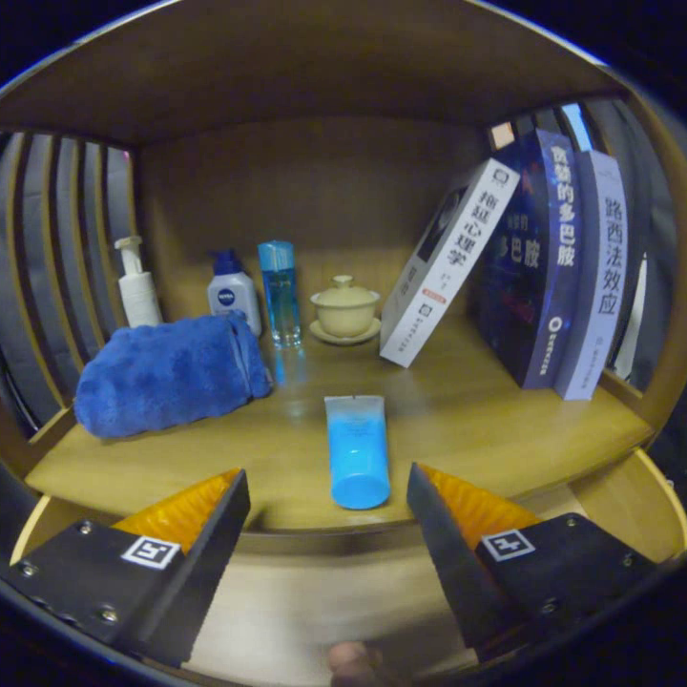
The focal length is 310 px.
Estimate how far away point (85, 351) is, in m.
0.261
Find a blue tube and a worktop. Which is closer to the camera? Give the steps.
Blue tube: pixel (357, 449), depth ≈ 17.1 cm
Worktop: pixel (474, 429), depth ≈ 22.8 cm
Comparison: 17.1 < 22.8
Answer: blue tube
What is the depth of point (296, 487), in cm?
18.8
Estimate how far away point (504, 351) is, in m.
0.314
